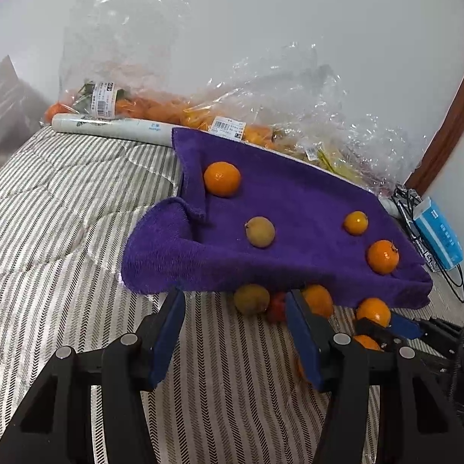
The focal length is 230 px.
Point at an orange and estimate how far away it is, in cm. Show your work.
Location: (221, 177)
Edges: (204, 172), (239, 185)
Size in the image = sqrt((239 - 204)^2 + (185 - 172)^2) = 37 px
Real size ≈ 4.0 cm
Depth = focal length * real size / size in the image = 230 * 4.0 / 37 = 24.9 cm
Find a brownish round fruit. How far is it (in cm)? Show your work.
Location: (258, 229)
Edges: (254, 217), (266, 247)
Size in the image = sqrt((266 - 254)^2 + (247 - 217)^2) = 32 px
Real size ≈ 2.9 cm
Depth = focal length * real size / size in the image = 230 * 2.9 / 32 = 20.8 cm
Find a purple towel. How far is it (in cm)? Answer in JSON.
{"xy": [189, 242], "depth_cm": 15.0}
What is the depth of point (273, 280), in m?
0.171
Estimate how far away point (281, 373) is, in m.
0.143
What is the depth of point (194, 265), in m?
0.153
